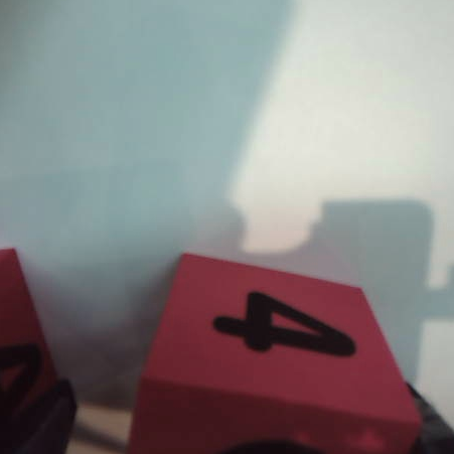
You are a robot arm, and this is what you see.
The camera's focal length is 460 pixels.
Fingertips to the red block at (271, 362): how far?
Estimated at 1.3 centimetres.
